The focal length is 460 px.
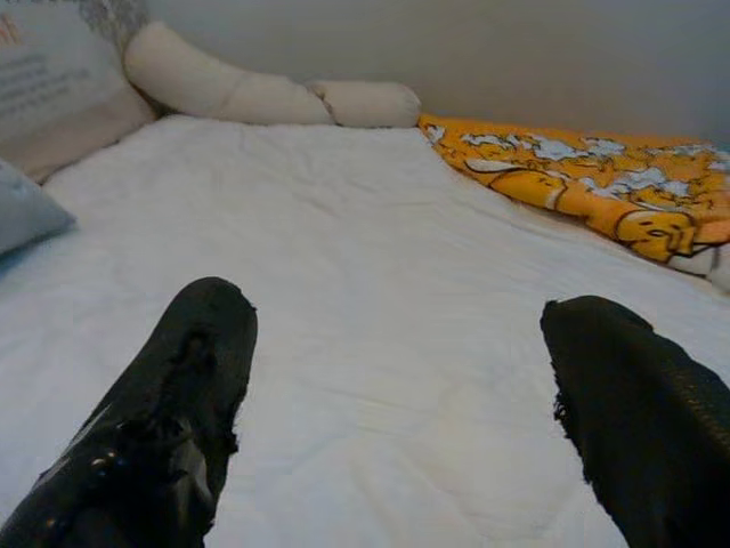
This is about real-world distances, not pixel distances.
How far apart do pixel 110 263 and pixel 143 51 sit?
77.1 cm

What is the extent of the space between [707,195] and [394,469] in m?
0.863

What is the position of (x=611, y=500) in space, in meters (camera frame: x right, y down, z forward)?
(0.041, 0.037, 0.076)

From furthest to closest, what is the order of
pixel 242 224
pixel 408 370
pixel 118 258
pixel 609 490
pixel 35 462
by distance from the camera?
1. pixel 242 224
2. pixel 118 258
3. pixel 408 370
4. pixel 35 462
5. pixel 609 490

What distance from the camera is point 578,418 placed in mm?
87

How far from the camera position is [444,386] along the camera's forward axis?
0.409 m

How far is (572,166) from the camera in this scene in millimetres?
1006

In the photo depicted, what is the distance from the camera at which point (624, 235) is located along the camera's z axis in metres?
0.687

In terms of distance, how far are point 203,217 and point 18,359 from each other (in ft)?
1.051

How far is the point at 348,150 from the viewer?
3.331ft

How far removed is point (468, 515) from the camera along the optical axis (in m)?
0.313

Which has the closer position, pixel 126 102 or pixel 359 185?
pixel 359 185

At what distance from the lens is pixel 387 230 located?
2.234ft

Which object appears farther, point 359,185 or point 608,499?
point 359,185

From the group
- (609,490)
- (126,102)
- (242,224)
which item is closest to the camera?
(609,490)

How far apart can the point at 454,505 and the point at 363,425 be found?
8.7 cm

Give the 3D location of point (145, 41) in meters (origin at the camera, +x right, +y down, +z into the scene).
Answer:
(-0.511, -0.544, 1.086)

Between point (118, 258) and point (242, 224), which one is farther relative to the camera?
point (242, 224)

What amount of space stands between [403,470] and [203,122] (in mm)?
1031

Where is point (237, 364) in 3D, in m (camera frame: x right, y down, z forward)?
(-0.023, 0.016, 0.084)

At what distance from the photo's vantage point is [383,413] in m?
0.376

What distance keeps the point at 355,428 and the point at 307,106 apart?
99.7cm

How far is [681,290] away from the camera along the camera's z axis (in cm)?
58.9
